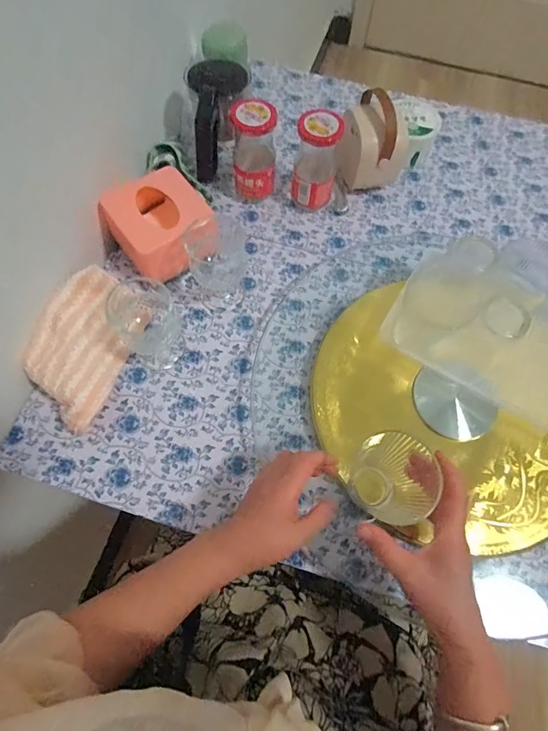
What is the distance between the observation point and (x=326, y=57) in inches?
66.10

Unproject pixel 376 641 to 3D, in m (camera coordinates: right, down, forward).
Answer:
(0.103, 0.277, 0.399)

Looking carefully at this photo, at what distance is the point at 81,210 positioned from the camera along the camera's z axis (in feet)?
1.695

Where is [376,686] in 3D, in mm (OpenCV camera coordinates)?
(97, 304, 375)

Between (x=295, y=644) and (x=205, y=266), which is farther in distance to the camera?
(x=205, y=266)

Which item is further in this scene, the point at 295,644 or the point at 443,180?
the point at 443,180

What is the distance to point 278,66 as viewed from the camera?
72.5 centimetres

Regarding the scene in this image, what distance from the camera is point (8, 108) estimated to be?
381 mm

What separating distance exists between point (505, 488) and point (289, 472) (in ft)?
0.826

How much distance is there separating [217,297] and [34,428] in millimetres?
269

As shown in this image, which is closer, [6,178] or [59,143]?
[6,178]

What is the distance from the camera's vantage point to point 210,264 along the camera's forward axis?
47.3cm

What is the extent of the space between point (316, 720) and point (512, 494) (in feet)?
0.934

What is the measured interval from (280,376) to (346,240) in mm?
235

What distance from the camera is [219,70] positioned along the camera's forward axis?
52.2 cm

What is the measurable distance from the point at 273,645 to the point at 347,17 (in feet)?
7.023

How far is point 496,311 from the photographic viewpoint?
400 mm

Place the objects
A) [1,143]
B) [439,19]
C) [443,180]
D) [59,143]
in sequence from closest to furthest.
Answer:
[1,143] < [59,143] < [443,180] < [439,19]

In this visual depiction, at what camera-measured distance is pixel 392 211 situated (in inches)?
23.92

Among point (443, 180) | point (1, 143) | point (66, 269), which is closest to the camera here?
point (1, 143)

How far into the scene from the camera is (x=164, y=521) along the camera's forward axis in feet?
1.399

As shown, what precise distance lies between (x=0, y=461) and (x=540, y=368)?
0.643 m

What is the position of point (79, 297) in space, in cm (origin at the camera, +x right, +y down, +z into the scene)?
(-23.2, -8.1, 47.6)
